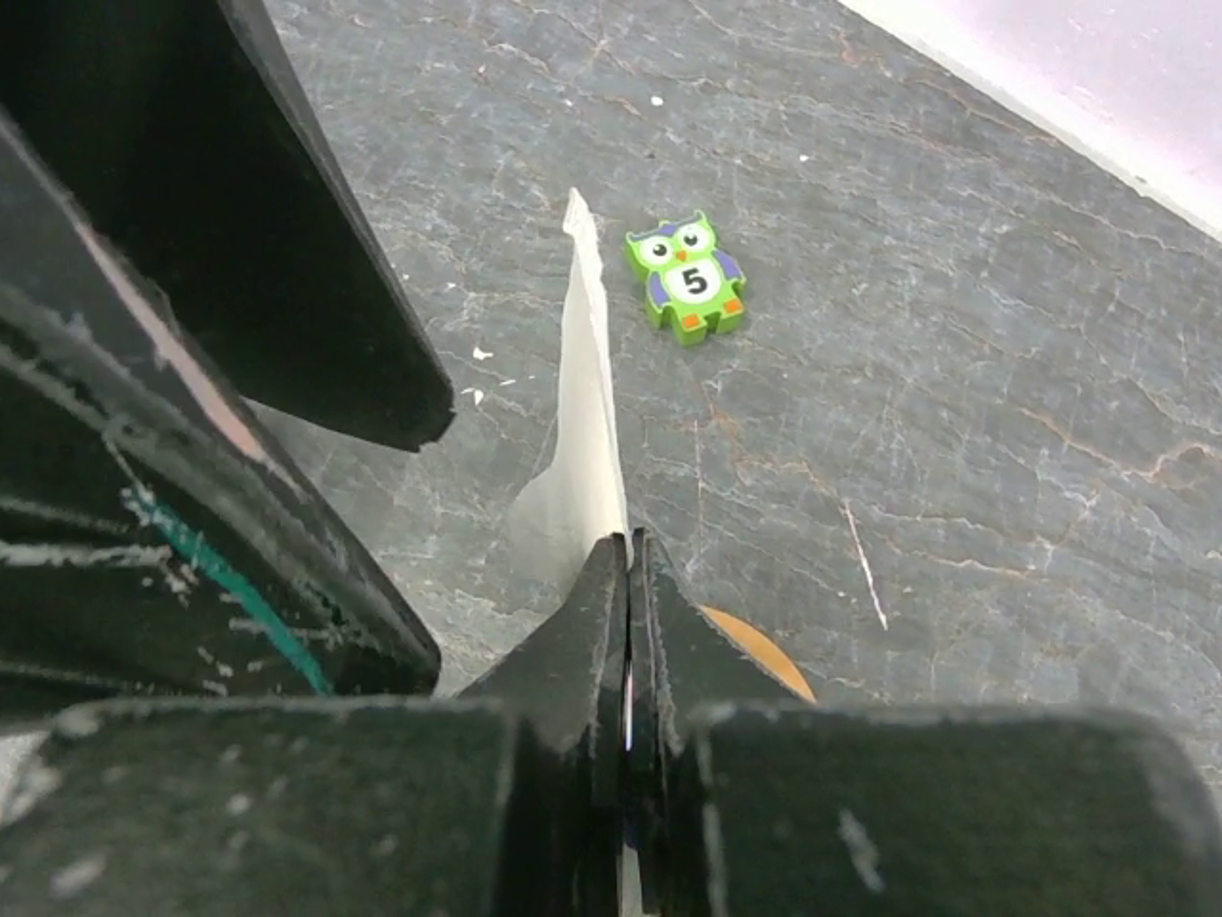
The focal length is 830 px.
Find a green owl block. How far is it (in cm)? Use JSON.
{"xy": [686, 268], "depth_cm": 45.2}
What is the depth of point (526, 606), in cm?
40.4
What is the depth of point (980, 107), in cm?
52.7
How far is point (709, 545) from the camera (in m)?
0.420
